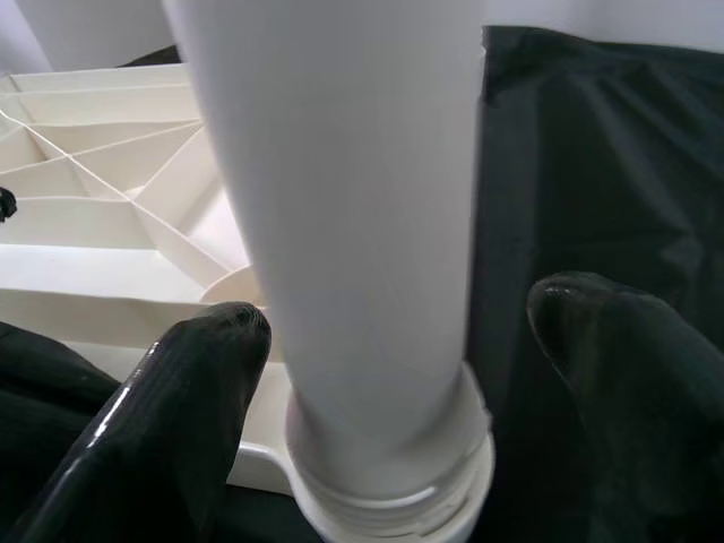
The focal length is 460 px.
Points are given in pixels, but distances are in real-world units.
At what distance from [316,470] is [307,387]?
2.5cm

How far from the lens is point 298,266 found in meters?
0.064

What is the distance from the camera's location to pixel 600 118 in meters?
0.417

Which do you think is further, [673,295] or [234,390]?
[673,295]

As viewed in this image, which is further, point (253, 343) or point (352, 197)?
point (253, 343)

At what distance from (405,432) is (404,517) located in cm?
2.0

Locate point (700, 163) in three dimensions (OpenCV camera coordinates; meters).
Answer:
(0.268, -0.082, 0.364)

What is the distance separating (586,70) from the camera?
44.0 centimetres

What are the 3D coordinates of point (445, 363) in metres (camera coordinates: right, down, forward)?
(0.014, 0.017, 0.079)

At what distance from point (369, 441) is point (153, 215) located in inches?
8.47

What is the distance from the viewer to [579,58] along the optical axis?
44.2cm

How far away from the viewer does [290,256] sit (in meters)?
0.063

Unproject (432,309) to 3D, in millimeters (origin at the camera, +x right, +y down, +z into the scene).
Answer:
(11, 7, 70)

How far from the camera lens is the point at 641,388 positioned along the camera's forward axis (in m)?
0.067

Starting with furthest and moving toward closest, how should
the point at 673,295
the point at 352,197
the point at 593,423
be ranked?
the point at 673,295 → the point at 593,423 → the point at 352,197

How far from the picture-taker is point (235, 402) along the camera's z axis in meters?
0.077

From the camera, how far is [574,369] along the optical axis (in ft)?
0.274

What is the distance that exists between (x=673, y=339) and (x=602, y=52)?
1.518 ft

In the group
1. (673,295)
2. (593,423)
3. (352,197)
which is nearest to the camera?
(352,197)

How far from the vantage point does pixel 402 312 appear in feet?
0.223

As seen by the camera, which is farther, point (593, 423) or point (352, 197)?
point (593, 423)

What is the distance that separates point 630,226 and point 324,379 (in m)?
0.293

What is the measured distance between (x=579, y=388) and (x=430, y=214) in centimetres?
4.6
